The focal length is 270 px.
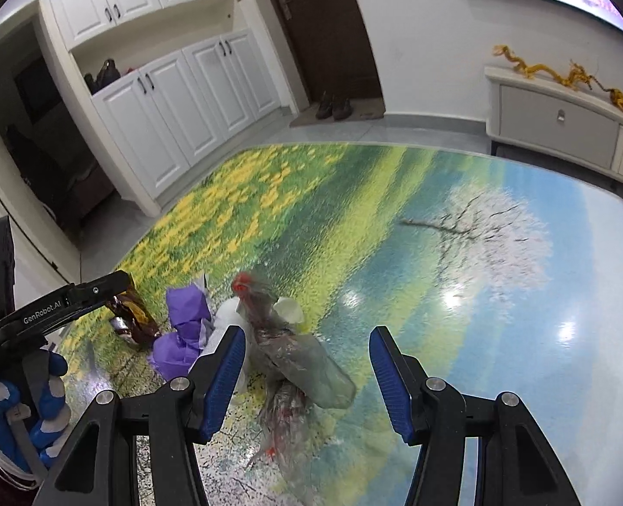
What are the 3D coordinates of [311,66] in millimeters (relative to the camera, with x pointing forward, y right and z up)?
(1934, 5, 1641)

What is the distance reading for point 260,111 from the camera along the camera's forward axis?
81.14 inches

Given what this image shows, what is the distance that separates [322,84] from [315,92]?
0.120 m

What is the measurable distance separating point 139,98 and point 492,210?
184.9cm

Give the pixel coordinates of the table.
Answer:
[475, 271]

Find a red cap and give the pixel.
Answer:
[242,283]

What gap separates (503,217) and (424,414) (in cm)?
17.3

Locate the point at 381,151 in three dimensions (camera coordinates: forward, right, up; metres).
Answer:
(0.283, 0.080, 0.115)

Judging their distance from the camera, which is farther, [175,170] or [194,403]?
[175,170]

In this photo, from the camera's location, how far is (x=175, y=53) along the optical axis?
126.0cm

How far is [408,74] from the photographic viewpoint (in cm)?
111.6

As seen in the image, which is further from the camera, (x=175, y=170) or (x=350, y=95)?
(x=350, y=95)

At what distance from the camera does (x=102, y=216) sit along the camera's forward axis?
222.2cm

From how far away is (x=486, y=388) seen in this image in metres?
0.101

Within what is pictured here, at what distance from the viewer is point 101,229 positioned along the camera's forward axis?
1.943 meters

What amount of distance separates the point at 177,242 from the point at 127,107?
5.180 ft

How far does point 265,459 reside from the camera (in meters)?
0.108

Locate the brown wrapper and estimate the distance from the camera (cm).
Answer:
(137, 319), 18.1 cm

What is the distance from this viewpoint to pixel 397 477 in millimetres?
86

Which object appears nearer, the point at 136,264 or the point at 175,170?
the point at 136,264
